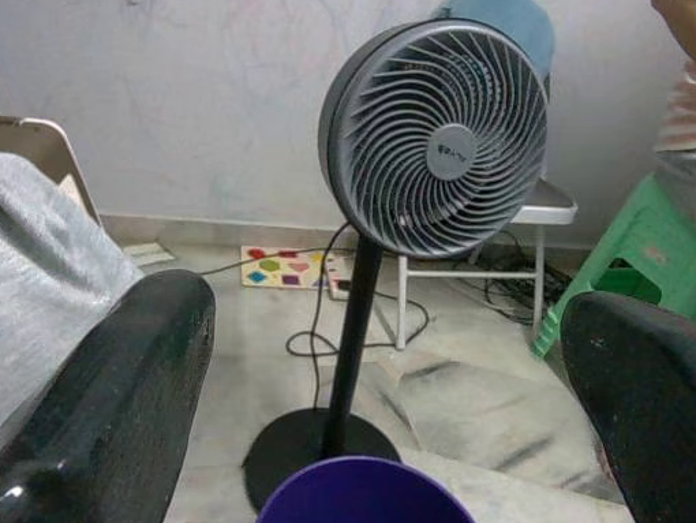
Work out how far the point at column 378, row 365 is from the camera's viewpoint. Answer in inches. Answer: 49.2 inches
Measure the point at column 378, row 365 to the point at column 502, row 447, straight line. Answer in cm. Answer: 31.3 centimeters
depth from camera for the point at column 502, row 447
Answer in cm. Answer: 111.7 centimeters
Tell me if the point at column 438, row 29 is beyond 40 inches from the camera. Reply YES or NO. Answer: NO
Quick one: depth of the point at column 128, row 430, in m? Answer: 0.063 meters
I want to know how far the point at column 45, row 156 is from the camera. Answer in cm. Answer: 36.5 centimeters
